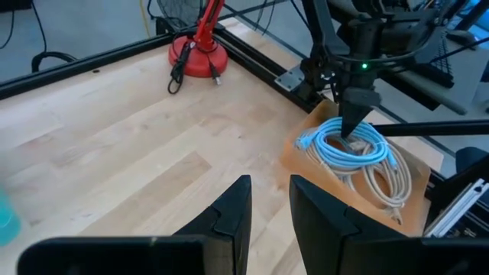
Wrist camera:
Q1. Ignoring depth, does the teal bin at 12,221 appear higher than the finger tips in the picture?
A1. No.

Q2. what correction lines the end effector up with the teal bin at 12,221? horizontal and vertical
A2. Centering the claw on the teal bin at 12,221 means moving it 12.3 inches to the left and 6.0 inches down.

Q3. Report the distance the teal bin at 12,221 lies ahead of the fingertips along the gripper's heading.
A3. The along-axis distance from the fingertips to the teal bin at 12,221 works out to 6.5 inches.

